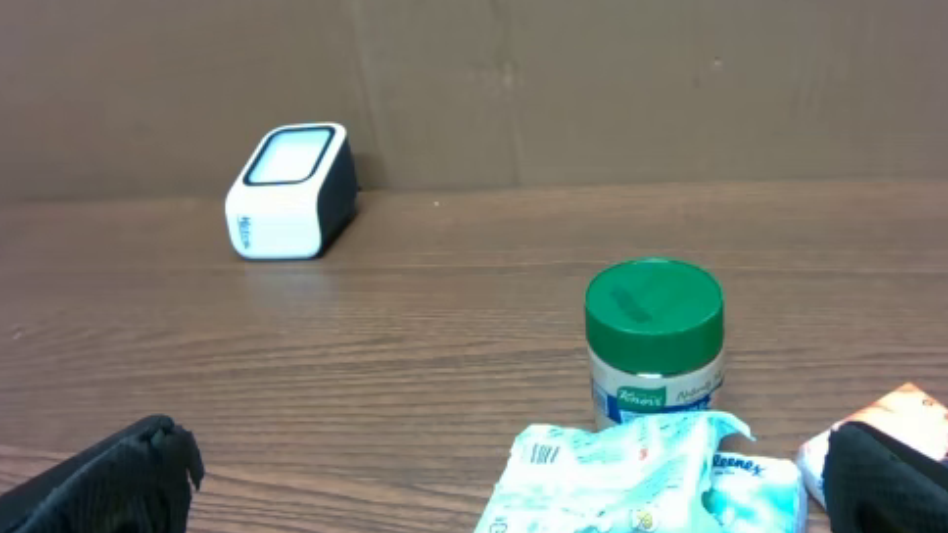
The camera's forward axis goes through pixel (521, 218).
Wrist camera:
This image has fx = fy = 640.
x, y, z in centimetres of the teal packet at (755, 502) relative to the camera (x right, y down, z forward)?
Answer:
[9.5, 11.5, 25.6]
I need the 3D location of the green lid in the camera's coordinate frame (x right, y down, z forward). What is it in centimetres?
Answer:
[6.3, 3.7, 29.8]
